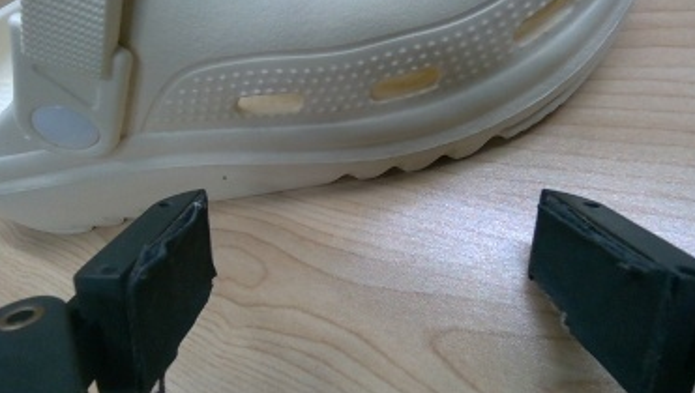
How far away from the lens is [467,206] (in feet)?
0.402

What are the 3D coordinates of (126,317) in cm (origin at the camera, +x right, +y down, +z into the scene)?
(-3.4, 1.8, 6.1)

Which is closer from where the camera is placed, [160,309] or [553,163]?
[160,309]

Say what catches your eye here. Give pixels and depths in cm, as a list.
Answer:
- table (373, 272): 12.2 cm

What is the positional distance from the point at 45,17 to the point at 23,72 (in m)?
0.019

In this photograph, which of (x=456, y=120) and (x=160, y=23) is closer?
(x=160, y=23)

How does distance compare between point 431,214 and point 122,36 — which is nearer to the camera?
point 122,36

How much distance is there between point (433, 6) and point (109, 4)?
0.069 m

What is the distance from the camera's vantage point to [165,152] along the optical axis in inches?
4.74

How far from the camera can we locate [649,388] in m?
0.064

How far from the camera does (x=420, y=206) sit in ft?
0.415

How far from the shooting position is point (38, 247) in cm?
16.7

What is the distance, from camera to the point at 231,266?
0.449ft

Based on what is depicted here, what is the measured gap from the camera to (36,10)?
3.15 inches

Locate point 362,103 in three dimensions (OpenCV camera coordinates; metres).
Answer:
(0.004, -0.024, 0.107)

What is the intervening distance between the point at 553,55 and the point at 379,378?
9.7cm

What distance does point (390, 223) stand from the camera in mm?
127

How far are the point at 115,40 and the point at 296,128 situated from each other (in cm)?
4.8
